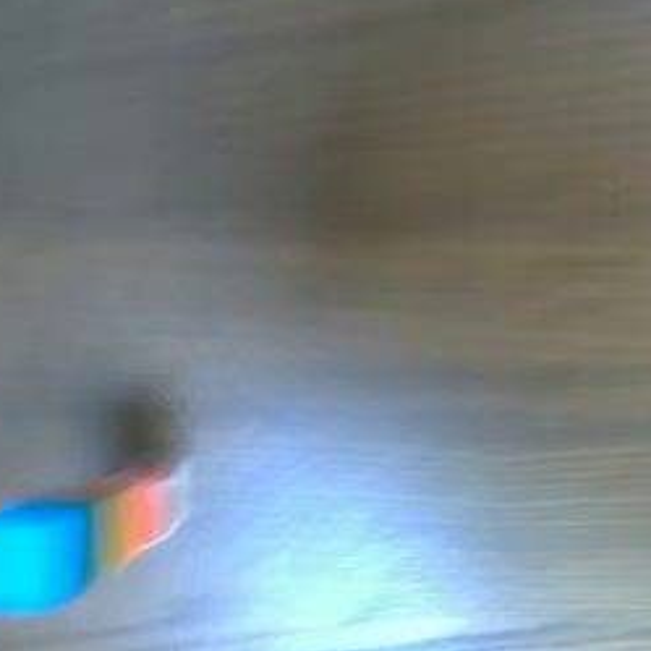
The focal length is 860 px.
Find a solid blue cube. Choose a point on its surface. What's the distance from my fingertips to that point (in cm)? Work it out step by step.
Where the fingertips would meet: at (336, 583), depth ≈ 9.9 cm
Solid blue cube: at (27, 550), depth ≈ 25.0 cm
Forward = object depth - fingertip depth = 25.0 - 9.9 = 15.1 cm
Right of the fingertips ≈ -9.0 cm
Down from the fingertips ≈ 3.7 cm
Straight-line distance = √(forward² + right² + down²) = √(15.1² + (-9.0)² + 3.7²) = 18.0 cm
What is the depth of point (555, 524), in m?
0.361
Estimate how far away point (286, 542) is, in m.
0.367
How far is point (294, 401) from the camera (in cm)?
36.9
